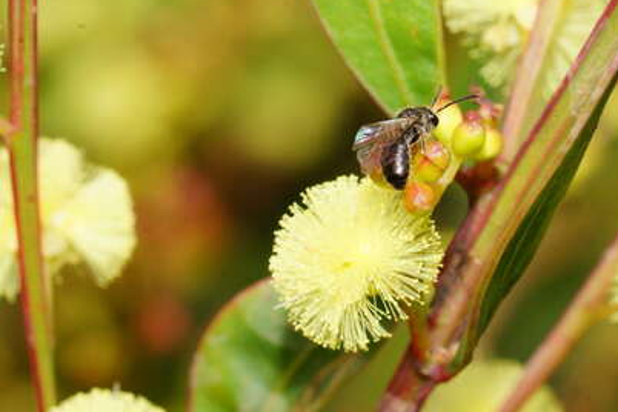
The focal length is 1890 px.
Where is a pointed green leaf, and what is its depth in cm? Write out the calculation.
Location: (535, 222)
Edges: (474, 335), (612, 83)
Size in pixels = √((612 − 474)² + (335 − 83)²) = 287 px
Real size ≈ 1.7 cm
Distance from the camera = focal length × real size / size in pixels = 1890 × 1.7 / 287 = 11.2 cm
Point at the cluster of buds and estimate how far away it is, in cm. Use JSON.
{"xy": [451, 151], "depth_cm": 11.3}
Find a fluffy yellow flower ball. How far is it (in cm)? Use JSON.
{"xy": [352, 262], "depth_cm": 11.1}
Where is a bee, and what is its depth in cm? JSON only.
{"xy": [397, 142], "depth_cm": 11.1}
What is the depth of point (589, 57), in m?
0.11
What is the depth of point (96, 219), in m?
0.13
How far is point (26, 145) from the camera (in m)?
0.12
